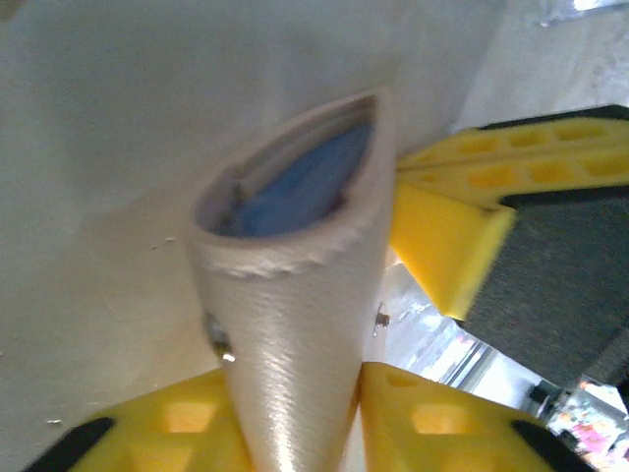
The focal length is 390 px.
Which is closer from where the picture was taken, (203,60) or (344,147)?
(203,60)

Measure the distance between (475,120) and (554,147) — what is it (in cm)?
5.4

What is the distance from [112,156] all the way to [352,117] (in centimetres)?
5.6

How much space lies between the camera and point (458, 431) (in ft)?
0.23

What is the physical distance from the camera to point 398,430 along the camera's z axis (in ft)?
0.20

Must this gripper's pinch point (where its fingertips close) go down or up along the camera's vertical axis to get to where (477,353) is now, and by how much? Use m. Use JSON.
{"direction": "down", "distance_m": 0.056}

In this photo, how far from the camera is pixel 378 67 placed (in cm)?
9.8

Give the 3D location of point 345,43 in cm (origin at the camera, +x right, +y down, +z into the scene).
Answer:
(0.8, -4.4, 8.7)

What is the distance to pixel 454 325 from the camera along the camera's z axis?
9.10 inches

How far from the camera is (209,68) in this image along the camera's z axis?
0.224ft

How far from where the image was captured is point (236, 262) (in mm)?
51

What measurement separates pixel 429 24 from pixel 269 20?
0.05m

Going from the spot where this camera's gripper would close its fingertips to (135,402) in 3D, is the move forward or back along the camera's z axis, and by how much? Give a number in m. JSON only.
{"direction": "back", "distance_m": 0.024}

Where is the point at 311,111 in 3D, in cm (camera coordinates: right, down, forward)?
(0.1, -2.9, 8.8)

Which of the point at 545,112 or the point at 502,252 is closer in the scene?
the point at 502,252

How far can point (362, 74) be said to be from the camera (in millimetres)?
94

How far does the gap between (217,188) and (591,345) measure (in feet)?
0.30

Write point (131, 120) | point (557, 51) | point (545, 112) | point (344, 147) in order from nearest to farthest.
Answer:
point (131, 120) < point (344, 147) < point (557, 51) < point (545, 112)

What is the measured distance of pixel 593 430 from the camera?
9.569 ft

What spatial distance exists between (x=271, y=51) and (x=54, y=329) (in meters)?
0.07

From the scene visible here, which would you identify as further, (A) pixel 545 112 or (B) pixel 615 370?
(A) pixel 545 112

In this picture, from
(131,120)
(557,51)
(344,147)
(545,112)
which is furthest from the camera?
(545,112)

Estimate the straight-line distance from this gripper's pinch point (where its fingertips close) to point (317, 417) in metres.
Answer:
0.03

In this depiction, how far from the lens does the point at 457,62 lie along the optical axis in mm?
121

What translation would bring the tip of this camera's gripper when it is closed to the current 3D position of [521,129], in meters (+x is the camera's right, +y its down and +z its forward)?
(0.059, -0.065, 0.014)

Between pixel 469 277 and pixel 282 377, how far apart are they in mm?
51

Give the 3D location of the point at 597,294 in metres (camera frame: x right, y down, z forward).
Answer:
(0.062, 0.012, 0.082)
